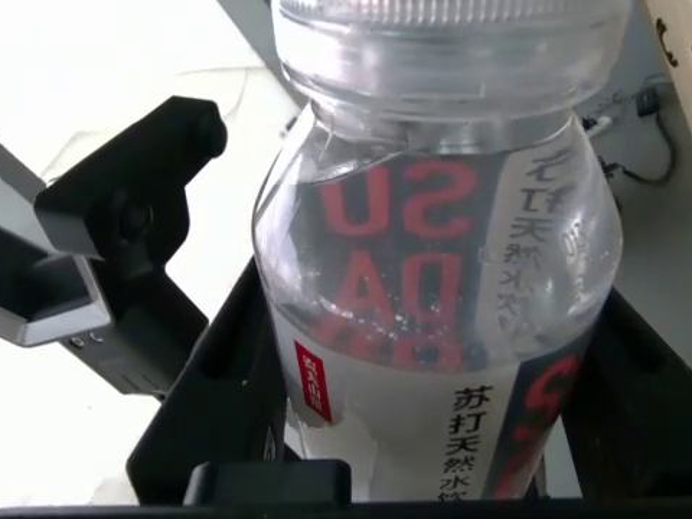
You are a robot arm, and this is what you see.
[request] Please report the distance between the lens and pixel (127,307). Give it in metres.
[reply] About 0.267 meters.
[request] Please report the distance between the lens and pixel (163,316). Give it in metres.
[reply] About 0.286 meters.
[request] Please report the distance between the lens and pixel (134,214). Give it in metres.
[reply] About 0.202 meters.
